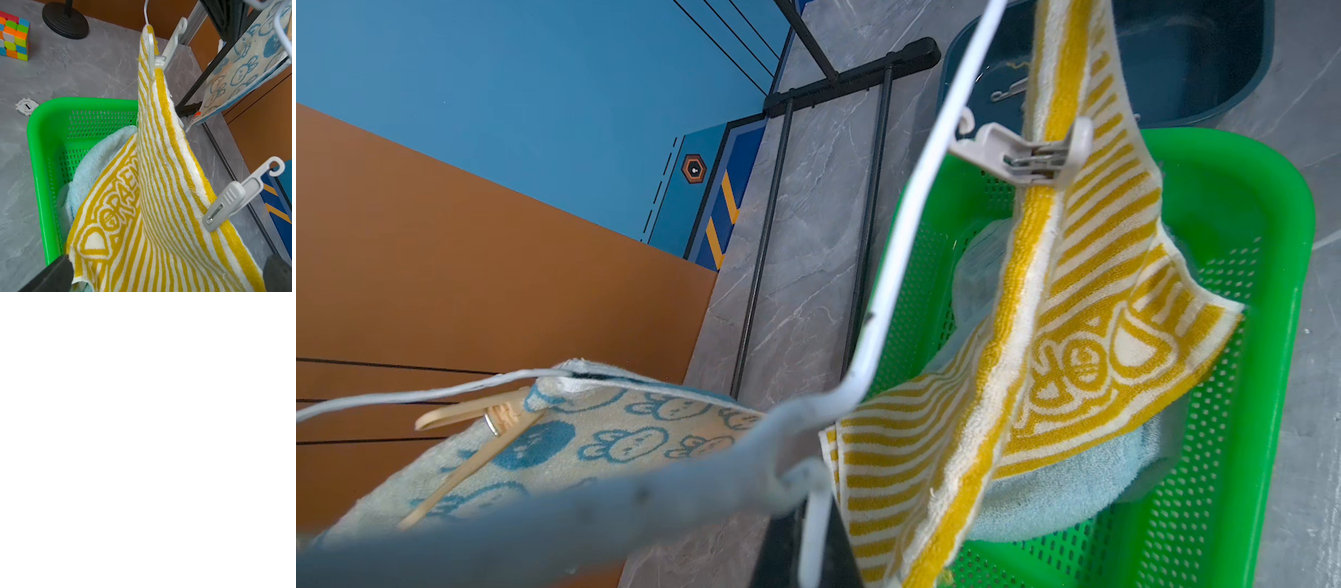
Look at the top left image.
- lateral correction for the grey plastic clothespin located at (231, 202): right
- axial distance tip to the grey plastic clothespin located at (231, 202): 5.9 cm
